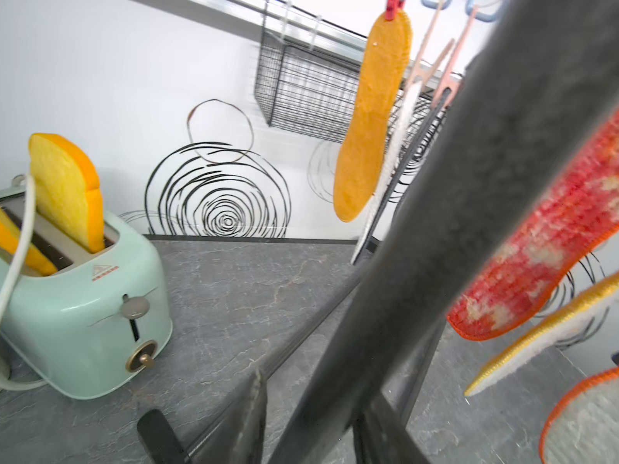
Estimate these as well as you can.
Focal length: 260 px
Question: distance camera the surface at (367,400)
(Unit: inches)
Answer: about 2.6 inches

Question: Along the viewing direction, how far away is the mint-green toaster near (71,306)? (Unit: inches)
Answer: about 9.7 inches

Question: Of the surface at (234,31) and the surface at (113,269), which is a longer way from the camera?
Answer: the surface at (234,31)

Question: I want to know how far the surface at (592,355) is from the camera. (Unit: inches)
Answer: about 23.0 inches

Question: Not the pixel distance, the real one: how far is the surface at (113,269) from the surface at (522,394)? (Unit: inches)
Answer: about 27.1 inches

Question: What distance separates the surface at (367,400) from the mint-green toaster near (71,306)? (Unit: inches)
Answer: about 12.0 inches

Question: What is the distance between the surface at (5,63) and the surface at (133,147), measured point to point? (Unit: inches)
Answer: about 6.7 inches

